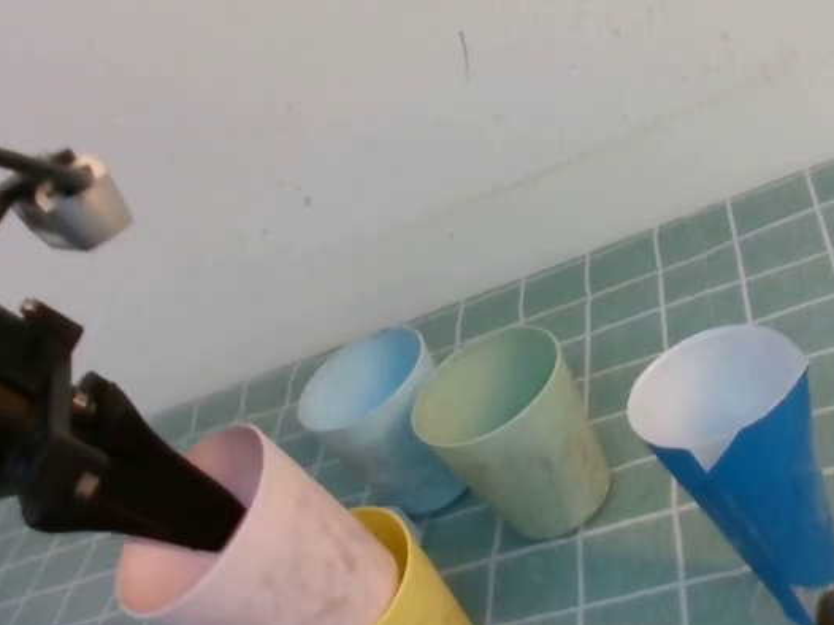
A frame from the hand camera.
Horizontal direction for moving the blue cup at (720, 405) to the green cup at (498, 376)? (left/right)
Format: JSON Answer: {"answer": "left"}
If the fingers spread to 100 millimetres, is the green cup at (498, 376) too wide for them? Format: JSON Answer: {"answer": false}
